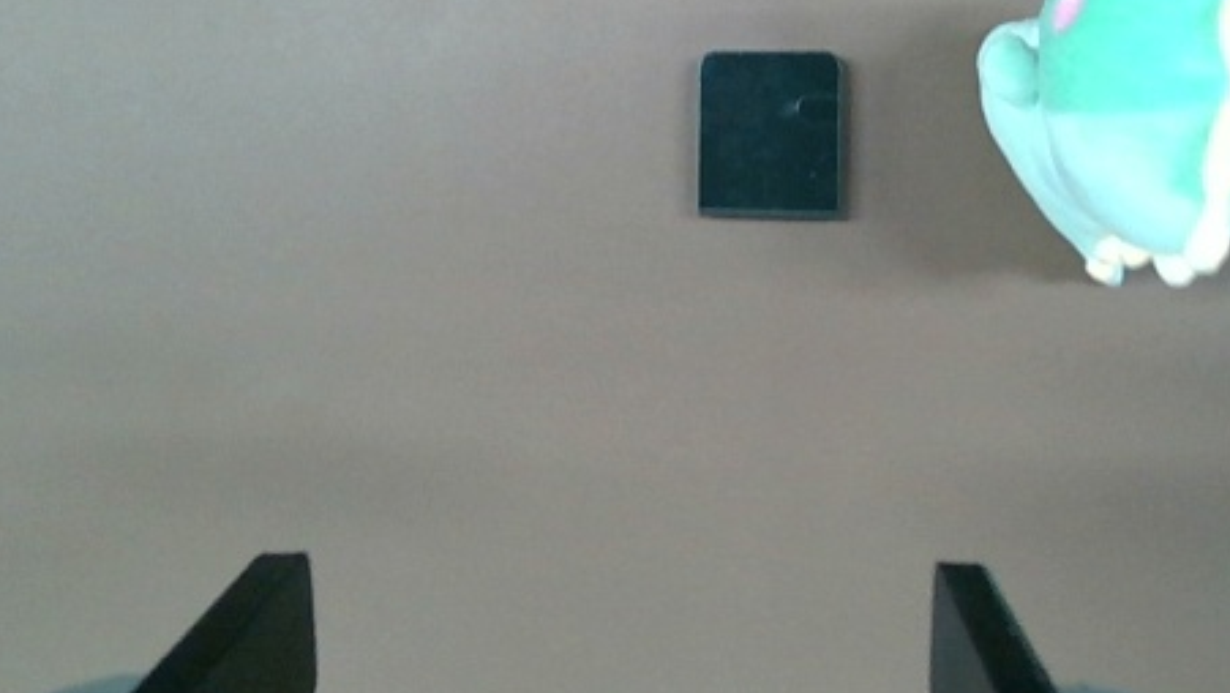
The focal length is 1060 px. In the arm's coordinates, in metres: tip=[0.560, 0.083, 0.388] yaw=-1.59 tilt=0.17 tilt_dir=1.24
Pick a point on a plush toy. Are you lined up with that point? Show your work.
Plush toy: pixel (1171, 96)
Spot straight below the gripper: (796, 269)
Error right in the image ≈ 0.134 m
Error up in the image ≈ 0.081 m
Image right, in the arm's axes = (cos(yaw), sin(yaw)) = (cos(-1.59), sin(-1.59)) = (-0.019, -1.000)
Image up, in the arm's axes = (-sin(yaw), cos(yaw)) = (1.000, -0.019)
Move = error right × image right + error up × image up = 0.134 × (-0.019, -1.000) + 0.081 × (1.000, -0.019) = (0.078, -0.136) m
New position = tip + move = (0.560, 0.083) + (0.078, -0.136) = (0.638, -0.053) m
Length of the move = √(0.078² + (-0.136)²) = 0.157 m
Lined up (within 0.02 m)? 0.157 ≥ 0.02, so no
